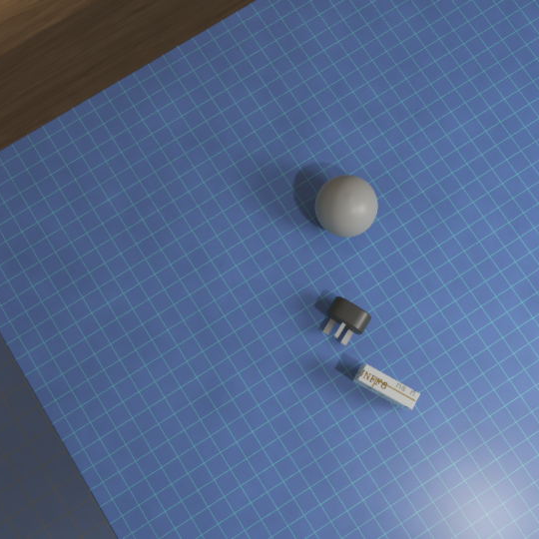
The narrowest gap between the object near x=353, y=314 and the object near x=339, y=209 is 6.3 cm.
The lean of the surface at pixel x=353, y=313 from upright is 89°.
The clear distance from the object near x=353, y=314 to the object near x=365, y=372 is 2.7 cm.
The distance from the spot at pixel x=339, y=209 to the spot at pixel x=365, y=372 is 17.0 cm.
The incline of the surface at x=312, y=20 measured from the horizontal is 0°.
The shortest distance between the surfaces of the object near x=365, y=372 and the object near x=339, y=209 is 13.6 cm.
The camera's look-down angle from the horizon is 80°.
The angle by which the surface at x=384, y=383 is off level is 0°.
